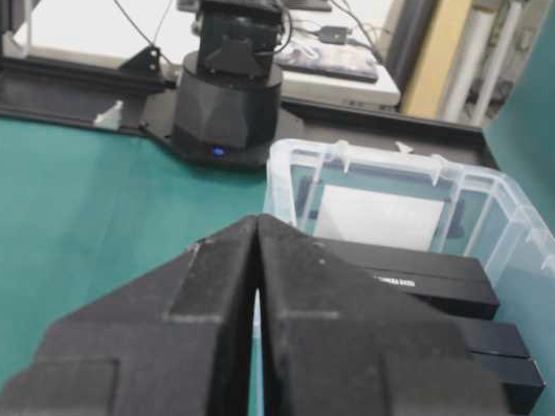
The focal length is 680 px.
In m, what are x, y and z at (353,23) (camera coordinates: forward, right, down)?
(1.430, 0.158, -0.385)

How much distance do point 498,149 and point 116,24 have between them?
2.215ft

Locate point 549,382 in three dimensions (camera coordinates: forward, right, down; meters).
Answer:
(0.420, 0.166, 0.107)

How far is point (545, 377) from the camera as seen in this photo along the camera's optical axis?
42.5cm

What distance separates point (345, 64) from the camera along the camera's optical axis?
1192 mm

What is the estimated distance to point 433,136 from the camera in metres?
0.943

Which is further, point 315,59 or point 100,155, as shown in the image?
point 315,59

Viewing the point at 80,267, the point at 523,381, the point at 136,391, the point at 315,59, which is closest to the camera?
the point at 136,391

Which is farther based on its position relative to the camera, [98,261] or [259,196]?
[259,196]

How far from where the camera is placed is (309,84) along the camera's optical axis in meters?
1.122

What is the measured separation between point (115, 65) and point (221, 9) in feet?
1.223

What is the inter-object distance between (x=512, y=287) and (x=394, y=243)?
99 millimetres

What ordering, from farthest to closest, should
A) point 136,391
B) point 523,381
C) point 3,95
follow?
1. point 3,95
2. point 523,381
3. point 136,391

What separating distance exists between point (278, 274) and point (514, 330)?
34.9 centimetres

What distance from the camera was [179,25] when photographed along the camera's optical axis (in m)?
1.221

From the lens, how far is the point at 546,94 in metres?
0.763

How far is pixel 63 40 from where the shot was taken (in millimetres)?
1066

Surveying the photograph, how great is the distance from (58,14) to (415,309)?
1193mm

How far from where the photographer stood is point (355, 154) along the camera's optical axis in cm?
50.6

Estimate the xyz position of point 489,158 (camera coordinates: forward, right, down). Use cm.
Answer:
(91.4, 28.2, -6.6)

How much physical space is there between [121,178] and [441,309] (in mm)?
398

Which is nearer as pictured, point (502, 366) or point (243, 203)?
point (502, 366)

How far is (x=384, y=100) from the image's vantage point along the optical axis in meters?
1.145
